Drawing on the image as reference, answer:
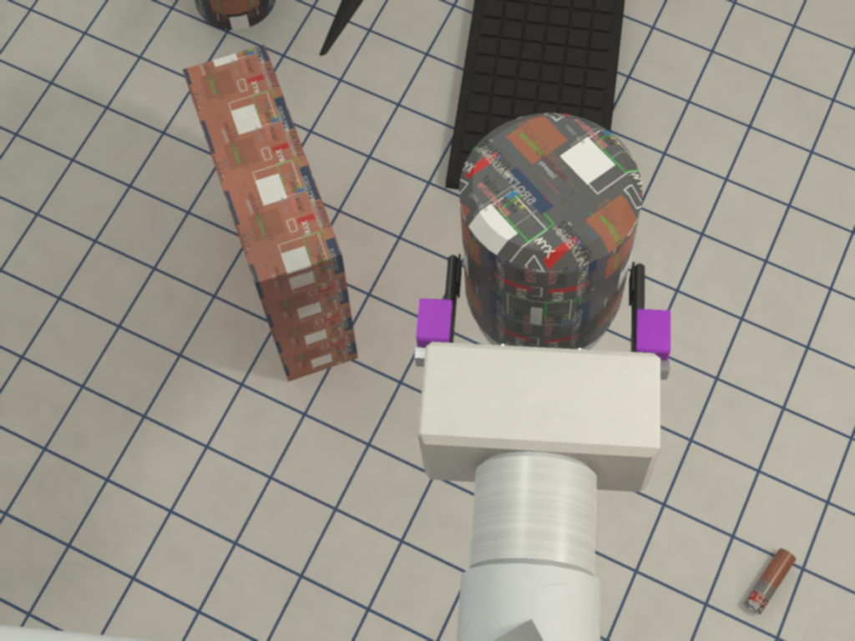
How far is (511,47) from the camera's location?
40.97 inches

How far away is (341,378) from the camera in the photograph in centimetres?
95.5

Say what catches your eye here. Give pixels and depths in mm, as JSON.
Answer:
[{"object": "battery", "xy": [770, 581], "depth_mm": 888}, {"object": "jar", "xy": [548, 230], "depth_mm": 520}]

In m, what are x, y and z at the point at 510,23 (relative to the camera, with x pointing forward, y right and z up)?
(1.049, 0.071, 0.255)

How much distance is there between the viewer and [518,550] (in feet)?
1.63

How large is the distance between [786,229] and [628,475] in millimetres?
529

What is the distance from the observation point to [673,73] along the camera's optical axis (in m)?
1.05

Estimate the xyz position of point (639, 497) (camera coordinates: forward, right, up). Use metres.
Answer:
(0.924, 0.161, -0.134)

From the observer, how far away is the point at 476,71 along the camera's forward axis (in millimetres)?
1033

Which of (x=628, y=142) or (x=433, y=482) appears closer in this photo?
(x=433, y=482)

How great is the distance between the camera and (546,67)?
1.03 metres

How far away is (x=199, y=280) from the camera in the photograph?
984 mm

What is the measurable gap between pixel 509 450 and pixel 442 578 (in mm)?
408

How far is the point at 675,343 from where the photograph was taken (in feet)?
3.17

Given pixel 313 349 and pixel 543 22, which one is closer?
pixel 313 349

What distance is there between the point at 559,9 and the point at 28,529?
0.61 m

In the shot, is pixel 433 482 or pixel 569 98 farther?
pixel 569 98

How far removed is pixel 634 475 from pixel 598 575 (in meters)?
0.39
